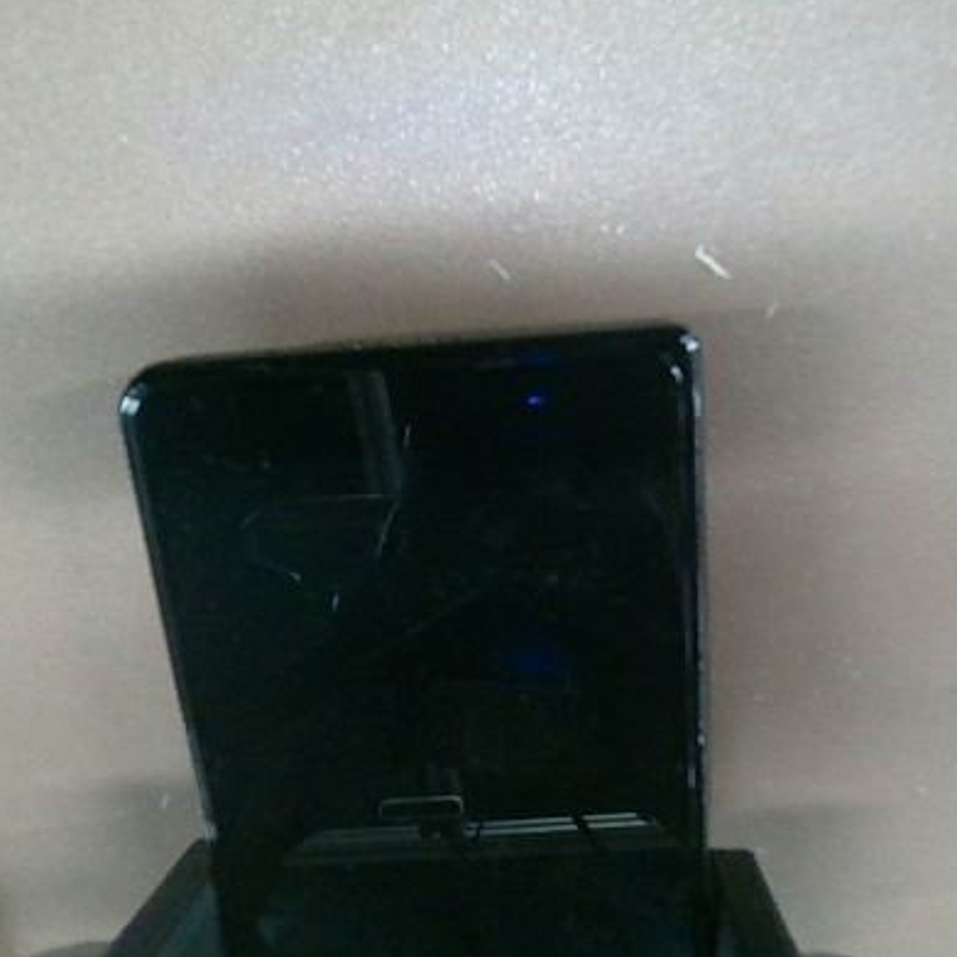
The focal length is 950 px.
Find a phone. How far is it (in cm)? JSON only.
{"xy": [427, 551], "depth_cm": 11.5}
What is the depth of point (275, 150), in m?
0.125
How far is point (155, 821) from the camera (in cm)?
15.7
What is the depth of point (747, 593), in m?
0.144
